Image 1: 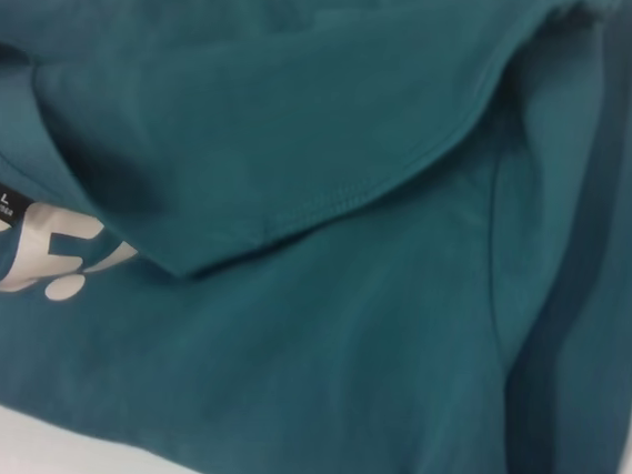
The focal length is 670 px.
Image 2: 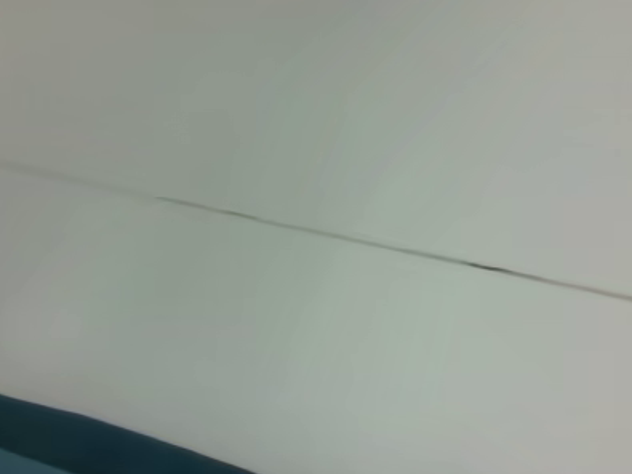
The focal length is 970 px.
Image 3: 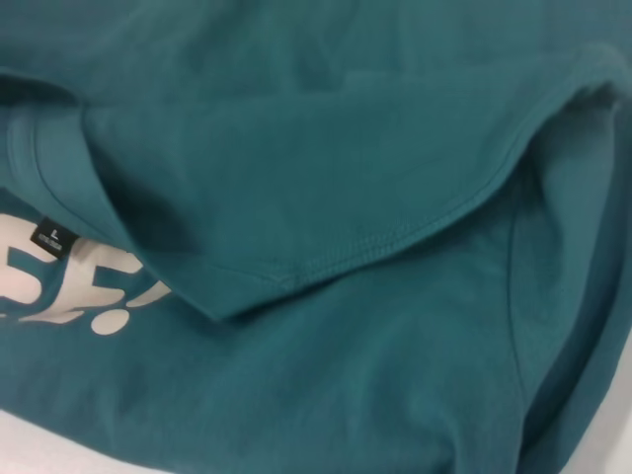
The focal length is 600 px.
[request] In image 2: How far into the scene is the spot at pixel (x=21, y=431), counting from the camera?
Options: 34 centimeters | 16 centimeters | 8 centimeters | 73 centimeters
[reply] 34 centimeters
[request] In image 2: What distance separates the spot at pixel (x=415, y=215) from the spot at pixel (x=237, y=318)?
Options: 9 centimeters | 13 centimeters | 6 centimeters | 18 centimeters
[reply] 9 centimeters
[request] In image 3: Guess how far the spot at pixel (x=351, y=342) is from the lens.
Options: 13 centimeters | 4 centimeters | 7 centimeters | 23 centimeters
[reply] 23 centimeters
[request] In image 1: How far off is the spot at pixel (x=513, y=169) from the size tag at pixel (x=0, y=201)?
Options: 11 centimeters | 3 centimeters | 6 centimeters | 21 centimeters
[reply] 21 centimeters
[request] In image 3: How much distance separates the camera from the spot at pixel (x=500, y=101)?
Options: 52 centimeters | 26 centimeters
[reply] 26 centimeters
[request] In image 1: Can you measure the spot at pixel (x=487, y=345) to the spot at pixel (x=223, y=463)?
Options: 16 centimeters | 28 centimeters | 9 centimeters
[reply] 9 centimeters
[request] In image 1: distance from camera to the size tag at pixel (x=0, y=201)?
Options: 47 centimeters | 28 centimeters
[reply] 28 centimeters
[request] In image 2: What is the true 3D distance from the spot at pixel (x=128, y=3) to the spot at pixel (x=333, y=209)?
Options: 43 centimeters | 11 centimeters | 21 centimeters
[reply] 21 centimeters
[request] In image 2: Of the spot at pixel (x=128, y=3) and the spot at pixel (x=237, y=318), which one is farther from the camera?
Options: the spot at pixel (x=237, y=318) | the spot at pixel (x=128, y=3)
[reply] the spot at pixel (x=128, y=3)
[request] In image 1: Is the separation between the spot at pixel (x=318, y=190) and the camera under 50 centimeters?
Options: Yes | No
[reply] Yes
